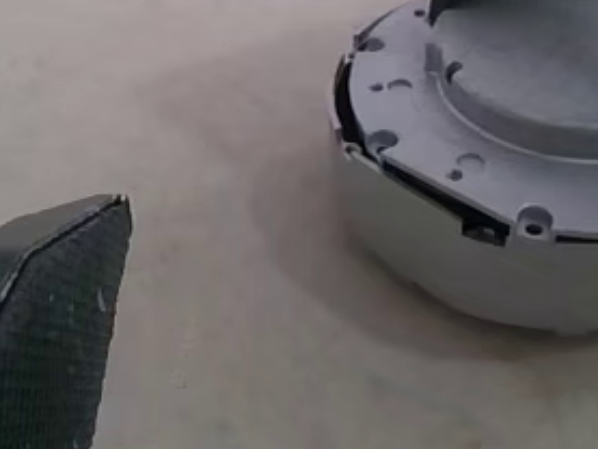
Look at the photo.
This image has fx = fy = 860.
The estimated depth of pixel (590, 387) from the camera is 15.8 cm.
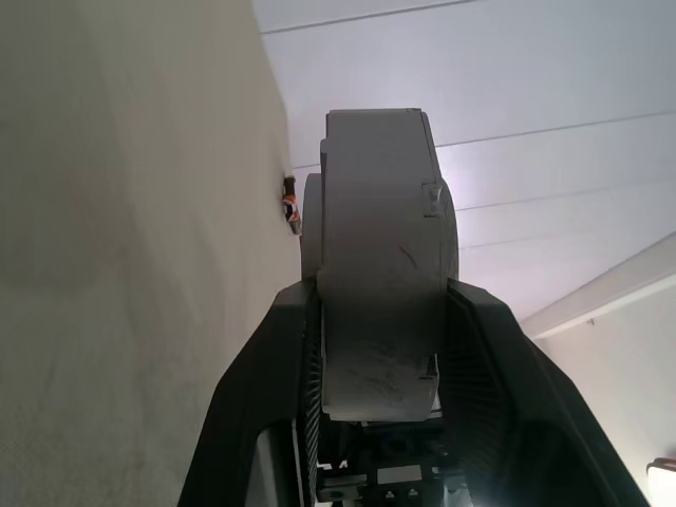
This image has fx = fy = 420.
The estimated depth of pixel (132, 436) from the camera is 14.2 cm.
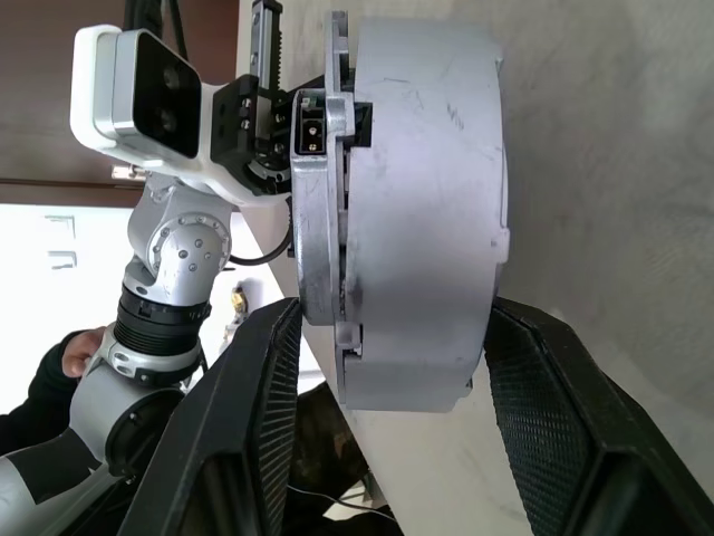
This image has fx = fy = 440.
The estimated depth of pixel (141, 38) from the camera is 16.1 cm.
